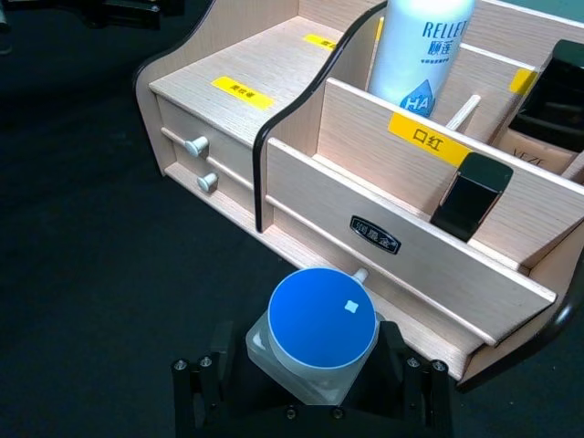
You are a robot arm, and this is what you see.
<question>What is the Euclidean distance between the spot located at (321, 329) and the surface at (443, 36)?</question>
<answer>Approx. 0.159 meters.</answer>
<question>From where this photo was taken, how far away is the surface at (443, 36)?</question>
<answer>Approx. 0.181 meters.</answer>
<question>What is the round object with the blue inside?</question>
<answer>It is a cup with a blue interior.</answer>
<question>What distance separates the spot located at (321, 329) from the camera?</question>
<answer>Approx. 0.172 meters.</answer>
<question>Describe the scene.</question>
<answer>A light wooden desktop organizer with dark curved edges, small drawers and yellow labels sits on a dark surface. It holds a light blue and white bottle and some dark-capped cosmetic items. In front of it, a black gripper is at a cup with a blue interior.</answer>
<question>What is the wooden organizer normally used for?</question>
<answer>It is used to store and sort small items such as cosmetics.</answer>
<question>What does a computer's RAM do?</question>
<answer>RAM temporarily holds the data and programs a computer is currently using.</answer>
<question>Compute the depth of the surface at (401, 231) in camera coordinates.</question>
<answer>Approx. 0.180 meters.</answer>
